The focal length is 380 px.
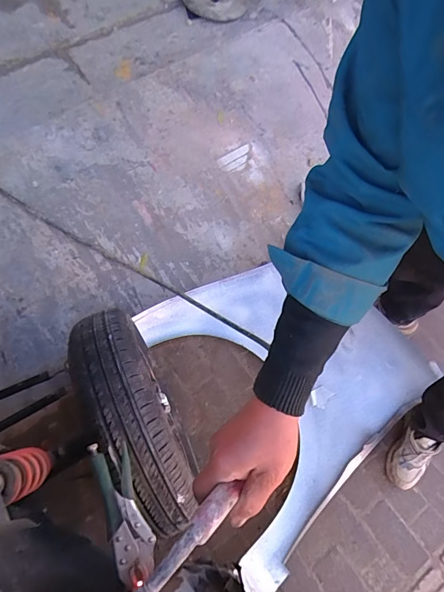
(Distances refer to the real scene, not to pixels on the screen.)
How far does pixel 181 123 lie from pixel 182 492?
1247 millimetres

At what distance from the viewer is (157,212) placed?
4.469 feet

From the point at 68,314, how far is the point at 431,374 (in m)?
1.182

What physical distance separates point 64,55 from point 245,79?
69.2 cm

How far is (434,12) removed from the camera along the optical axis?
0.201 meters

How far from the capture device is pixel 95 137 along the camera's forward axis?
136.4 cm

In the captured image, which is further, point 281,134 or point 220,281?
point 281,134

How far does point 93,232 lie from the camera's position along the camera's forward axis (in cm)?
131.0

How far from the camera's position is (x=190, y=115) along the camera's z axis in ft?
4.739

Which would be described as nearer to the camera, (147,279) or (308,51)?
(147,279)

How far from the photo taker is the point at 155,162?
138.9 cm

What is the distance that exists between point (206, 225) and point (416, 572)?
1250mm

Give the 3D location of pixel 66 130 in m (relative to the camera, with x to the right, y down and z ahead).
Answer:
(-0.547, -0.581, 1.360)

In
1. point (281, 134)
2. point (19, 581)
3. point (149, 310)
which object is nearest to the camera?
point (19, 581)

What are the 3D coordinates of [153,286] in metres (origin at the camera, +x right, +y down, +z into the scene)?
(-0.230, -0.032, 1.294)

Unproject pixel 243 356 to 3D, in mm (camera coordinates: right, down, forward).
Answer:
(72, 201, 1253)

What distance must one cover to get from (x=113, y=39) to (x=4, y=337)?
46.55 inches

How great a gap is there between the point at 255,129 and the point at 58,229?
32.52 inches

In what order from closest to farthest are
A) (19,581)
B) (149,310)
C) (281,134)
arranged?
(19,581) < (149,310) < (281,134)

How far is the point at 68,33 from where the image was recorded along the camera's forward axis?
1506 mm

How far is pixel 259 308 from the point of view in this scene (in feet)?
4.223

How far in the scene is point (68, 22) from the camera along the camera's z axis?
5.025 feet

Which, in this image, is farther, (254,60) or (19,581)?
(254,60)
